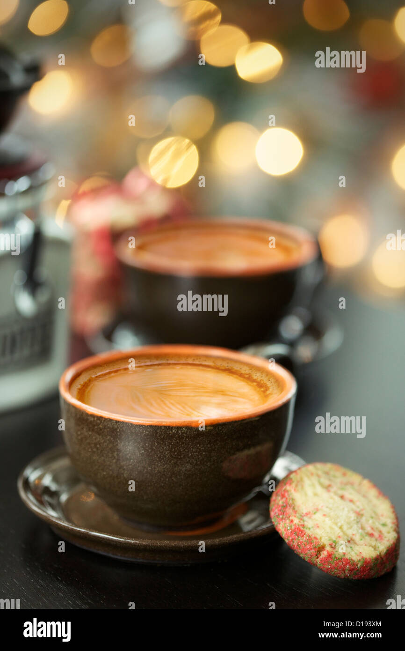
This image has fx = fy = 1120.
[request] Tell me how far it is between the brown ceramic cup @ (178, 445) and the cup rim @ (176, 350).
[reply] 9.6 centimeters
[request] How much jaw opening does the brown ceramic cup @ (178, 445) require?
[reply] 10.0 centimeters
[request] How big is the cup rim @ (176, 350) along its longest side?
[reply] 11.5 centimeters
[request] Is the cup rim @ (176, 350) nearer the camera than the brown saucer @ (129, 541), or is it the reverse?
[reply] the brown saucer
